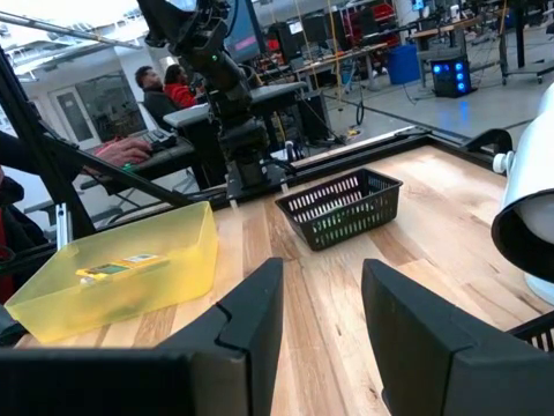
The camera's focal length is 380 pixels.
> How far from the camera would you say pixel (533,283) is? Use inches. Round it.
about 13 inches
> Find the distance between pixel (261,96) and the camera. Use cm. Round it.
about 124 centimetres
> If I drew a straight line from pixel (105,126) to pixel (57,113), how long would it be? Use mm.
about 558 millimetres
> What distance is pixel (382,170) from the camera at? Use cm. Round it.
about 71 centimetres
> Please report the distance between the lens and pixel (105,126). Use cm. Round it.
about 481 centimetres
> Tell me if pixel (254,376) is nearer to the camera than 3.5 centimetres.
nope
